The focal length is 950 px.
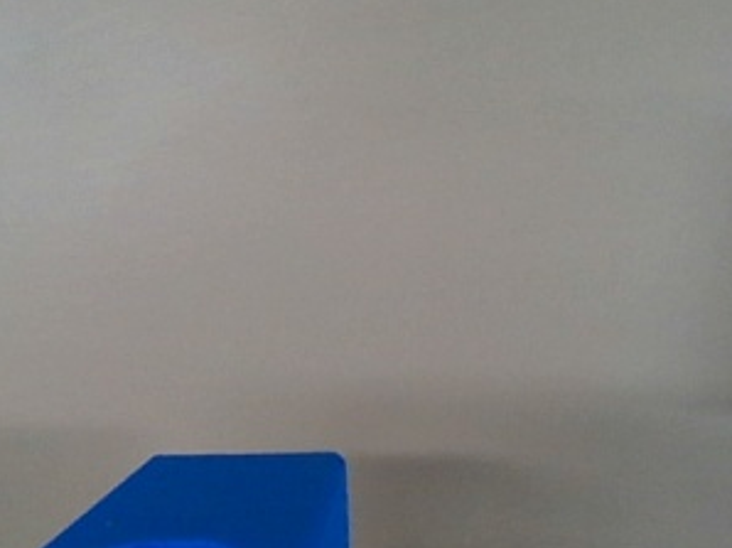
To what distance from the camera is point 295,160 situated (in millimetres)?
306

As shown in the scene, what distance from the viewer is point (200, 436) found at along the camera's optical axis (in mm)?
307

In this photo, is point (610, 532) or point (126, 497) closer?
point (126, 497)

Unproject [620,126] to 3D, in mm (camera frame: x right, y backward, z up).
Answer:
(79, -312, 46)

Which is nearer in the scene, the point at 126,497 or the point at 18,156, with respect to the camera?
the point at 126,497

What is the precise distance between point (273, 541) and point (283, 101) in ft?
0.61

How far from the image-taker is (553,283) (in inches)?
12.32

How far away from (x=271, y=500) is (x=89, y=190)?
163 mm

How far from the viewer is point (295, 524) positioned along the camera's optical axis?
159 millimetres

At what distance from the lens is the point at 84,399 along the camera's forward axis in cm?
30.4

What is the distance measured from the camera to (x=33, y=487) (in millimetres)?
303

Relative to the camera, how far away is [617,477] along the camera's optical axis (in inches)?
12.44

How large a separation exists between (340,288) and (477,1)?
0.327ft

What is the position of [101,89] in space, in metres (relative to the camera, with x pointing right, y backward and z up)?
(-0.085, -0.302, 0.059)

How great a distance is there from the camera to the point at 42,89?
300mm

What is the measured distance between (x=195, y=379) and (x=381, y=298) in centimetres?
6.6

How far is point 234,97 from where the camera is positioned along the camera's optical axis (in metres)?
0.30

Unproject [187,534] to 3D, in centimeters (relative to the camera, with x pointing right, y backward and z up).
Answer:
(-2.9, -14.8, -4.2)

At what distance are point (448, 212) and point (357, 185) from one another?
1.19 inches

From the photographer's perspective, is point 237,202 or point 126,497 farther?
point 237,202

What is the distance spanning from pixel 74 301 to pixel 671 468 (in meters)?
0.20
